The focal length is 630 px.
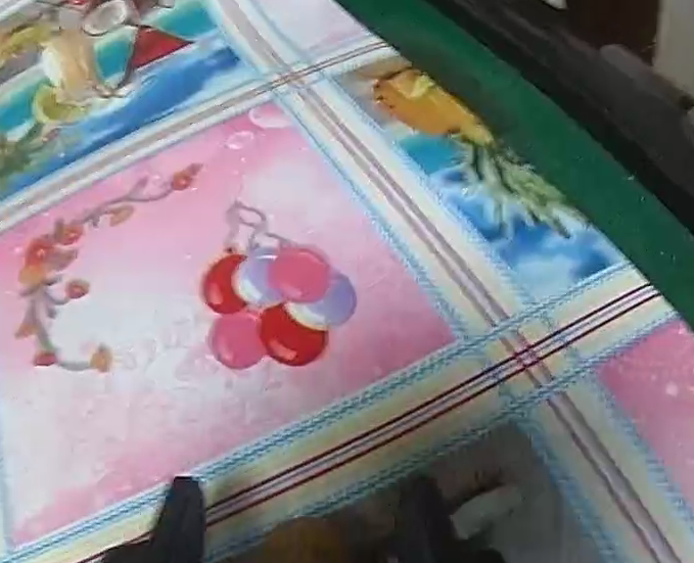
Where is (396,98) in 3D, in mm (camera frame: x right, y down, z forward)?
(18, -66, 219)

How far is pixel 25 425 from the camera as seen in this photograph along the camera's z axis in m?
0.155

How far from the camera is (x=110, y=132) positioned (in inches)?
9.46

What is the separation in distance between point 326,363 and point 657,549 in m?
0.089

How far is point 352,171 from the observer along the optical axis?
0.647 feet

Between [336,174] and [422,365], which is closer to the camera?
[422,365]

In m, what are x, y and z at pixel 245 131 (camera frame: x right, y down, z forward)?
(-0.036, -0.055, 0.221)

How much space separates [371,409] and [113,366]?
73mm

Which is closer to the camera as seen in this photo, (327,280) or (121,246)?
(327,280)

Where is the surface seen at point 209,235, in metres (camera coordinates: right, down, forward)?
(-0.042, -0.014, 0.189)

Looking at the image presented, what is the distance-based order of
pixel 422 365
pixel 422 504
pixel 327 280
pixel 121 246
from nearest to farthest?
pixel 422 504
pixel 422 365
pixel 327 280
pixel 121 246

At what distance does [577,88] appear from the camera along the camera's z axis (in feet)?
0.638

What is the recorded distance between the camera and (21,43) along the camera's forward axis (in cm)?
27.2

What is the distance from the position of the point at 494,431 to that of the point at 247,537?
0.194 ft

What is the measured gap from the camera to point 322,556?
0.122m

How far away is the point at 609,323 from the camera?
14.7 centimetres

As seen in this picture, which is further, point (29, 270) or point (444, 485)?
point (29, 270)

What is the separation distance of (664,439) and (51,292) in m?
0.180

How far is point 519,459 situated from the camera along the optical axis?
129 millimetres

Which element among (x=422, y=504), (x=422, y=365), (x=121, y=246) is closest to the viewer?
(x=422, y=504)

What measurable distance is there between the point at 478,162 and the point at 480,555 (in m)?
0.127

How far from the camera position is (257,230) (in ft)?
0.614

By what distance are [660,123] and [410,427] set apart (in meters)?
0.124
